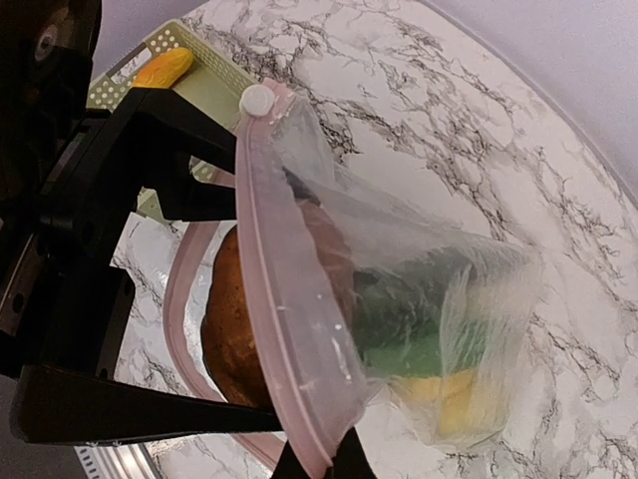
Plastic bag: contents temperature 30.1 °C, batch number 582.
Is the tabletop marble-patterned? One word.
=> Yes
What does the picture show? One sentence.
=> A black robot gripper is at the open mouth of a clear zip bag with a pink rim, which holds brown, green and yellow items on a marble-patterned surface.
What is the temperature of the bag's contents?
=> The bag's contents are at 30.1 °C.
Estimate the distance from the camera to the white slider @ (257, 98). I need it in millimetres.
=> about 138 mm
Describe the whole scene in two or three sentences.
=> A clear plastic bag with a pink rim lies open on a white surface with dark marble veining, with brown, green and yellow items inside it. Black gripper parts reach in from the left and bottom. Behind them is a pale green basket with holes in its rim, holding a yellow-orange item.
